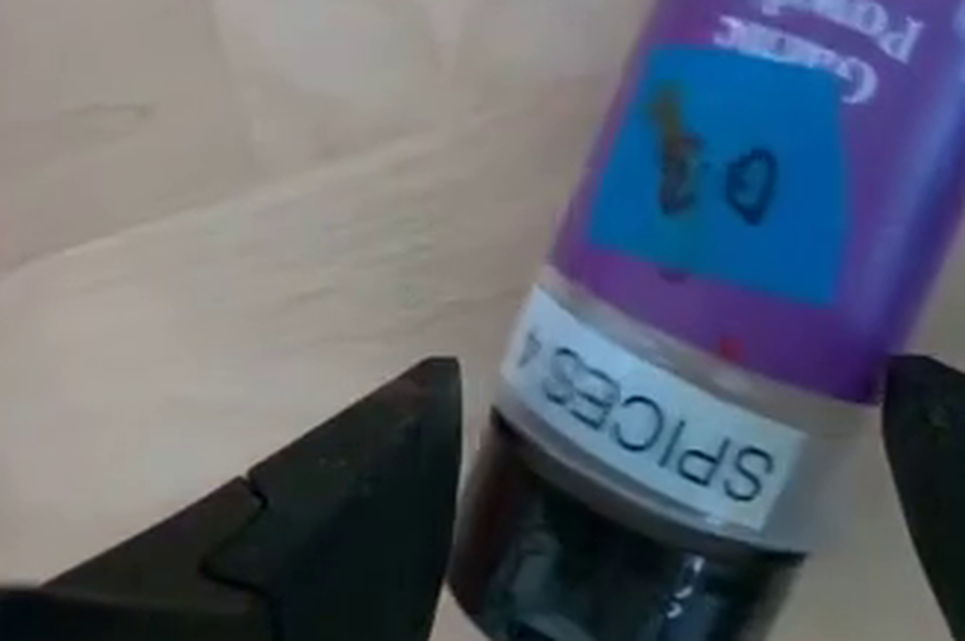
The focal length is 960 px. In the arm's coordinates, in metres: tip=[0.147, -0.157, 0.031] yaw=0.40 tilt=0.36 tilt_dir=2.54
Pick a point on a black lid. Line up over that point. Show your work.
Black lid: pixel (628, 604)
Where the gripper would land: (670, 395)
Offset right in the picture ≈ -0.003 m
Offset up in the picture ≈ -0.020 m
Picture right, in the arm's axes = (cos(yaw), sin(yaw)) = (cos(0.40), sin(0.40)) = (0.921, 0.389)
Picture up, in the arm's axes = (-sin(yaw), cos(yaw)) = (-0.389, 0.921)
Move = offset right * picture right + offset up * picture up = -0.003 * (0.921, 0.389) + (-0.020) * (-0.389, 0.921) = (0.005, -0.020) m
Goal = tip + move = (0.147, -0.157) + (0.005, -0.020) = (0.152, -0.177) m
Length of the move = sqrt(0.005^2 + (-0.020)^2) = 0.021 m
Lined up already (within 0.02 m)? 0.021 >= 0.02, so no
